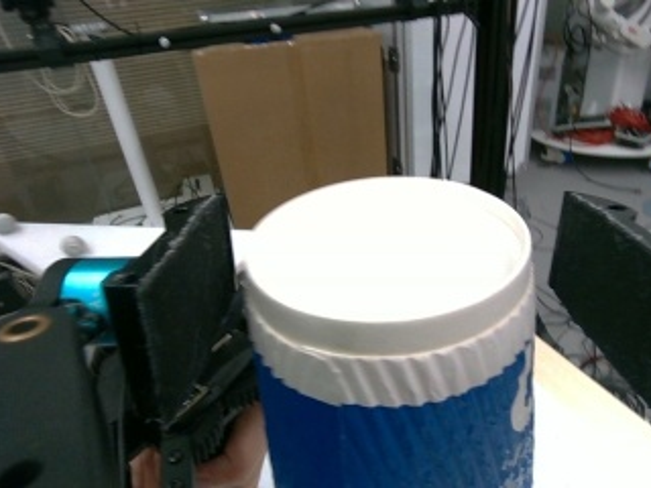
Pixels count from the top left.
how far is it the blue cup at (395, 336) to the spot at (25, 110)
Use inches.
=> 98.1 inches
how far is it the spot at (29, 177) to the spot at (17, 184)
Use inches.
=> 2.4 inches
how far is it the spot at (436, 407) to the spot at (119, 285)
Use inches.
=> 2.2 inches
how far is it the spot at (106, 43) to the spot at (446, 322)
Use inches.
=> 42.2 inches
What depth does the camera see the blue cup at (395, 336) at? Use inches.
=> 2.8 inches
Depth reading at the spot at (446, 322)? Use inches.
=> 2.8 inches
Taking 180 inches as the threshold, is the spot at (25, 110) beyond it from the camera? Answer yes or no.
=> no
